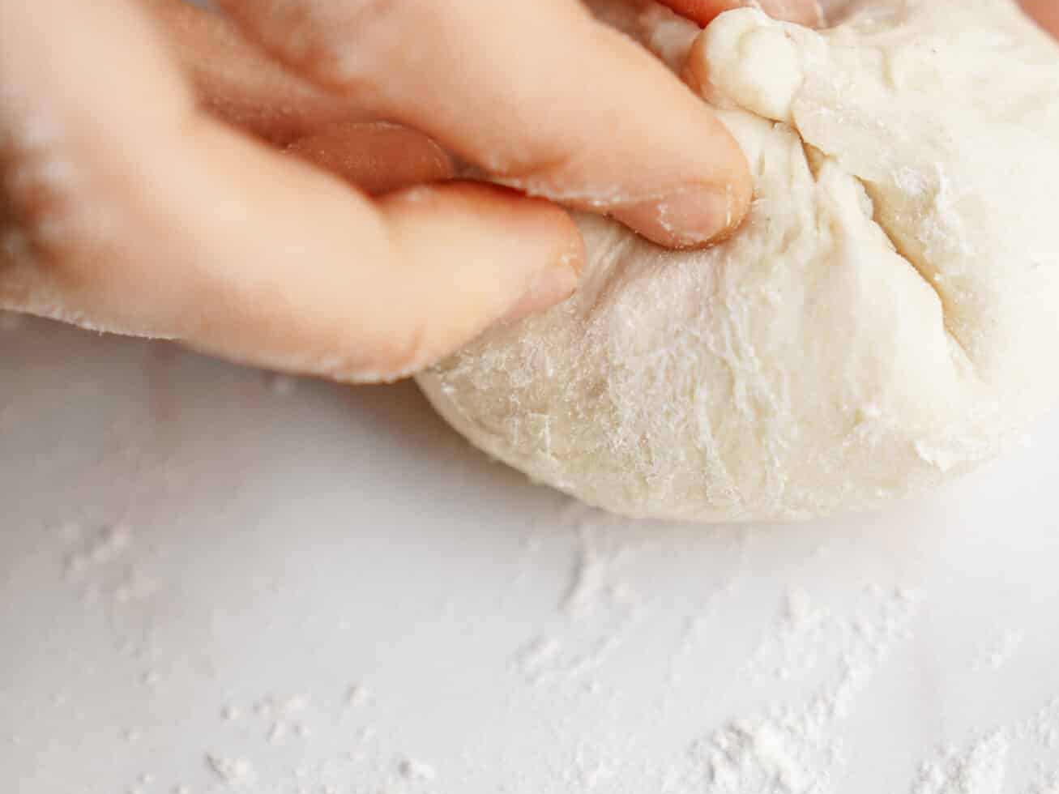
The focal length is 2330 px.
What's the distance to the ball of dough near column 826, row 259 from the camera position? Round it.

About 10 inches.

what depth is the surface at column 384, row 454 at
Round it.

I'd say 12 inches.

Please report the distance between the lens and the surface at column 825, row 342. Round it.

Looks like 10 inches.

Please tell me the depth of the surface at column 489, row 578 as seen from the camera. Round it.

Depth: 11 inches.

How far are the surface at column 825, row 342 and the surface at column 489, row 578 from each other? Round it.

They're about 2 inches apart.

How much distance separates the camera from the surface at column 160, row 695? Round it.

Depth: 11 inches.

